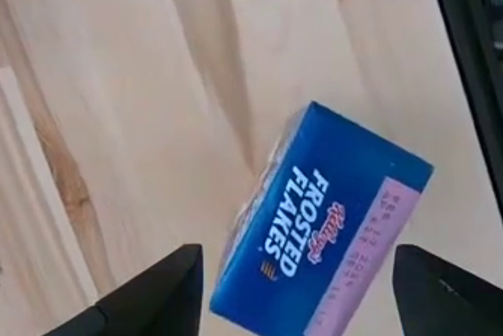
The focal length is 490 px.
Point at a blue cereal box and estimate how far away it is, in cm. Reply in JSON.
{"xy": [321, 231], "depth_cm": 14.7}
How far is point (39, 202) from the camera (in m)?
0.271
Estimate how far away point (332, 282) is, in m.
0.149
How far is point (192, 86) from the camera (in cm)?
26.6
